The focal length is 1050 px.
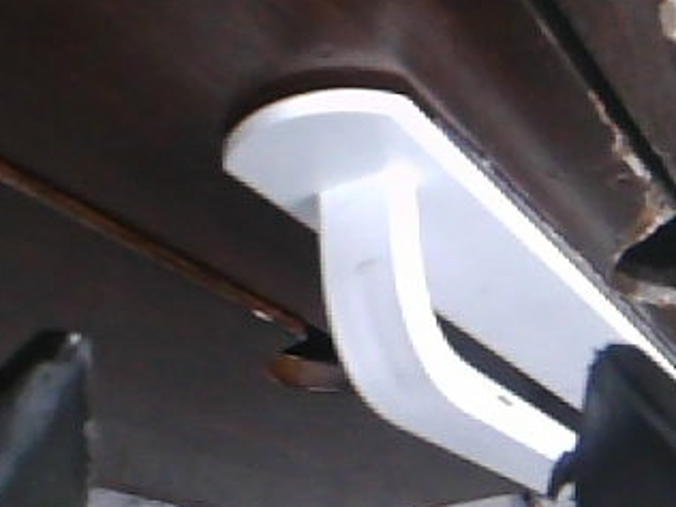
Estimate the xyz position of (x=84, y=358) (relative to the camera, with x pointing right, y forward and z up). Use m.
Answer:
(-0.025, 0.107, -0.010)

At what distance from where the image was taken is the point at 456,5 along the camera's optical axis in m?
0.128

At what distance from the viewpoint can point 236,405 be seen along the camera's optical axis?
0.262 meters

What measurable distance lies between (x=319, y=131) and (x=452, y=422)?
5.0 cm

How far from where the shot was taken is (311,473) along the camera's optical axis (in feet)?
1.083

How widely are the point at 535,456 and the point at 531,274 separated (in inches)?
1.19

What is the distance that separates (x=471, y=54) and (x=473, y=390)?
0.053m

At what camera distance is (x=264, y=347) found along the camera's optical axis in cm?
22.7

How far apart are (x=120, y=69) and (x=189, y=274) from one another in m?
0.063

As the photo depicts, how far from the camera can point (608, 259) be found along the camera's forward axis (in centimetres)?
20.2

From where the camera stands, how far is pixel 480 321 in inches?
7.96

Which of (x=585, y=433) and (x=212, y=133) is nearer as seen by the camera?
(x=585, y=433)

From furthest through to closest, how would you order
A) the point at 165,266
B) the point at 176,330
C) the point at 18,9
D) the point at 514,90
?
the point at 176,330
the point at 165,266
the point at 514,90
the point at 18,9

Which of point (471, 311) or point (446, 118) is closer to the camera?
point (446, 118)

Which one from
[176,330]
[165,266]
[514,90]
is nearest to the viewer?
[514,90]

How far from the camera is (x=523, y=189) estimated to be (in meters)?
0.173

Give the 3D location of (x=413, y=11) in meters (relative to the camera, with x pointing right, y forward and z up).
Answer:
(0.009, 0.128, 0.030)

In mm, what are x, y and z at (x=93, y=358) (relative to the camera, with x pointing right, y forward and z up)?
(-51, 223, -21)

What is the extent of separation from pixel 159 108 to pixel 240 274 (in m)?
0.057

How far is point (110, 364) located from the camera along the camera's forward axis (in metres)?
0.228

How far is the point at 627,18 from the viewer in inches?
5.25

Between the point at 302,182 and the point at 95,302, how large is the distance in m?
0.060

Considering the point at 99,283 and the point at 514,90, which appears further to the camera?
the point at 99,283
